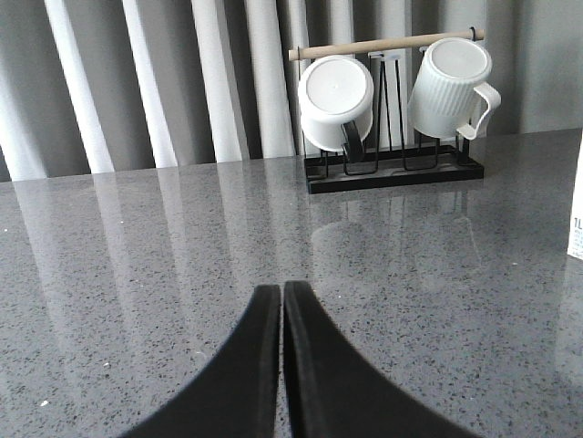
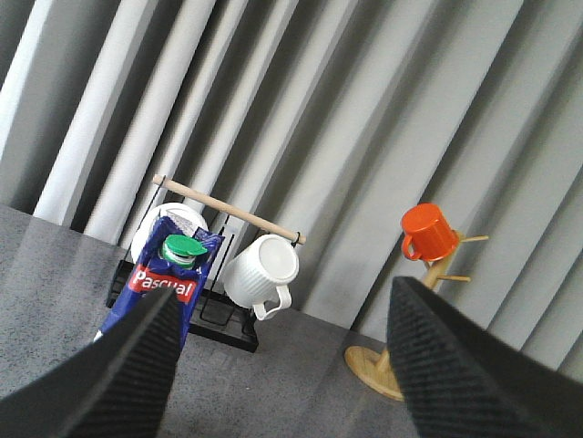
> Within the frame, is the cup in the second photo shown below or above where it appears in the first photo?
below
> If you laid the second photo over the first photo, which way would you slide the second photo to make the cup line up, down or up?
up
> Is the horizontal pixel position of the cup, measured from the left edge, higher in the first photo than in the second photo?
yes
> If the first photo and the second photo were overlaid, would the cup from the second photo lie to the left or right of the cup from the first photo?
left
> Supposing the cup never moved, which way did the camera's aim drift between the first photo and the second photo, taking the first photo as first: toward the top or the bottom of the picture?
the top
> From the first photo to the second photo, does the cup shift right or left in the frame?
left
